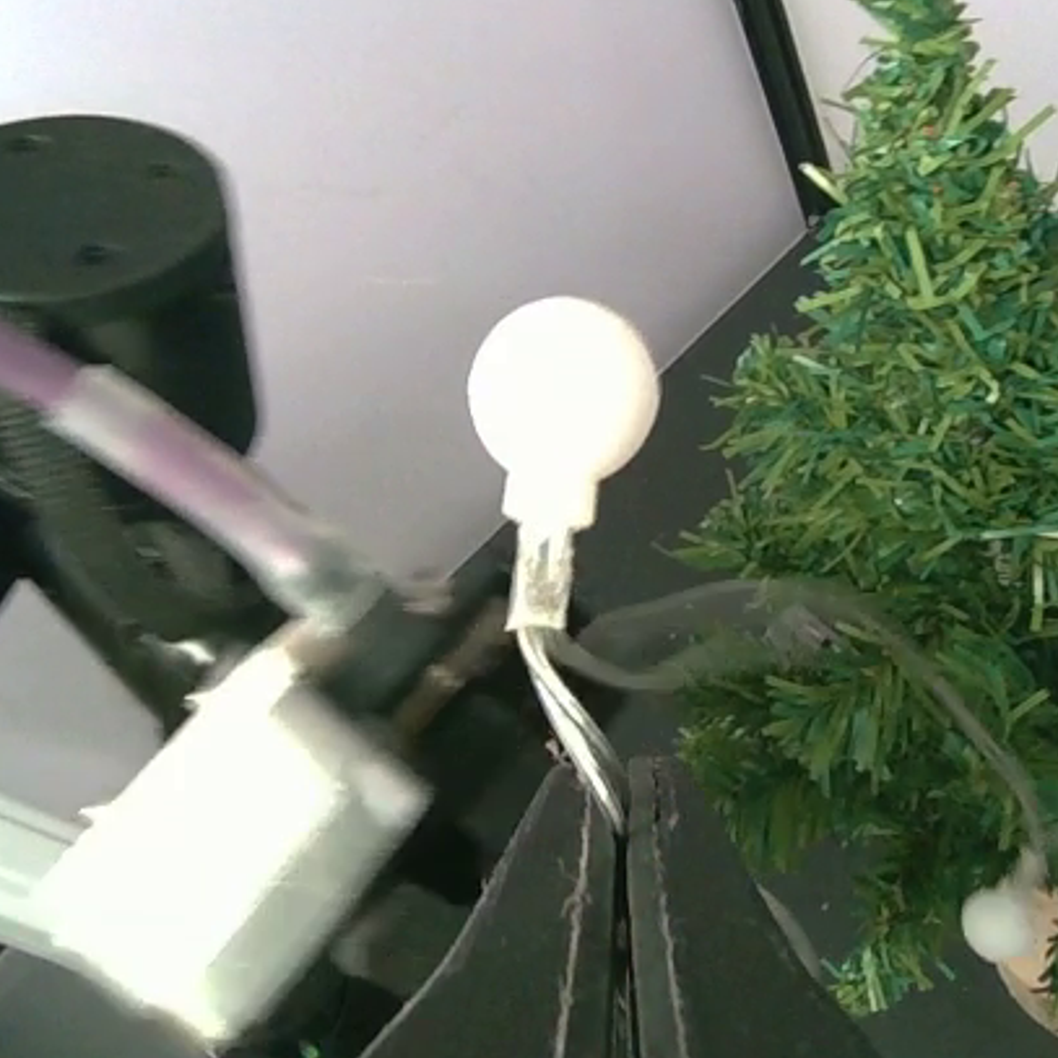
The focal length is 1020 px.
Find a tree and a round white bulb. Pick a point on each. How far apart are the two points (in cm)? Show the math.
Tree: at (939, 451), depth: about 25.0 cm
Round white bulb: at (996, 918), depth: about 22.4 cm
Difference in the image plane: about 10.4 cm
Depth difference = 25.0 - 22.4 = 2.6 cm
Total distance = sqrt(difference in the image plane^2 + depth difference^2) = sqrt(10.4^2 + 2.6^2) = 10.7 cm
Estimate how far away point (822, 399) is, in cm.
27.4
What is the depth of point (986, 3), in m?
0.757
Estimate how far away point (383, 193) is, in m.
0.760
